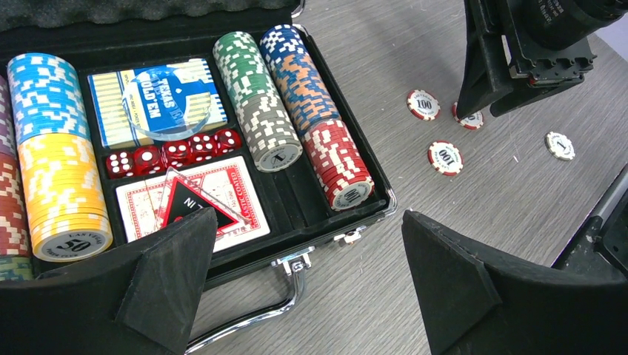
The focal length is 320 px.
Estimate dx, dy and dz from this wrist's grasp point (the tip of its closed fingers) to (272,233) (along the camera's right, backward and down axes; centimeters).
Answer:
(-2.7, -8.2, 2.1)

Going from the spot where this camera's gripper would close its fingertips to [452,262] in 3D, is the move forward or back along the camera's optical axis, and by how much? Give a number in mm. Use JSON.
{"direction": "back", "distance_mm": 53}

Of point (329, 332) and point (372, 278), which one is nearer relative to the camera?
point (329, 332)

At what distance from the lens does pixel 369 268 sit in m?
0.266

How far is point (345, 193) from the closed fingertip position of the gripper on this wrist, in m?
0.104

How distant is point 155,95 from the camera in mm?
245

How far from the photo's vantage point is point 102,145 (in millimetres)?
228

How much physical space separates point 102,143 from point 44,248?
79mm

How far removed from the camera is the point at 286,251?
0.720 feet

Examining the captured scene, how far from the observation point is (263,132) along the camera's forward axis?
241 mm

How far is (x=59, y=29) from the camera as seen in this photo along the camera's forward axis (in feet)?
0.783

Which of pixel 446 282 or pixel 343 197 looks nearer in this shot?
pixel 446 282

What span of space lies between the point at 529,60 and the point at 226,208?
26.8 centimetres

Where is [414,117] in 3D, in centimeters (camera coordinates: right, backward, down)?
(10.9, -34.8, -6.7)

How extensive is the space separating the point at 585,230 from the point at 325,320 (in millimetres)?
306

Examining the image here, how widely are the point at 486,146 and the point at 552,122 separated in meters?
0.124

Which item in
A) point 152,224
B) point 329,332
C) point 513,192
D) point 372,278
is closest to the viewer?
point 152,224

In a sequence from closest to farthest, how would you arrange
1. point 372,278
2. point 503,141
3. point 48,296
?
point 48,296, point 372,278, point 503,141

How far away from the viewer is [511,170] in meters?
0.351

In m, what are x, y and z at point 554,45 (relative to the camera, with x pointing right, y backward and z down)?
(0.198, -0.260, -0.109)

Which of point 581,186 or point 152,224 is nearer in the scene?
point 152,224

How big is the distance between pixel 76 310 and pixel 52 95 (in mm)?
214

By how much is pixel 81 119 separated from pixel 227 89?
10.7cm

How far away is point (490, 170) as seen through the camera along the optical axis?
0.343m

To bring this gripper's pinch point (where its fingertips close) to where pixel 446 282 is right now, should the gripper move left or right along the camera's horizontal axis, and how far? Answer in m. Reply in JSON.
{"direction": "right", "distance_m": 0.045}

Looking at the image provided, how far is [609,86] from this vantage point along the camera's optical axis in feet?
1.546

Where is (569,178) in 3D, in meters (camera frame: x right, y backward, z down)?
(0.298, -0.369, 0.000)
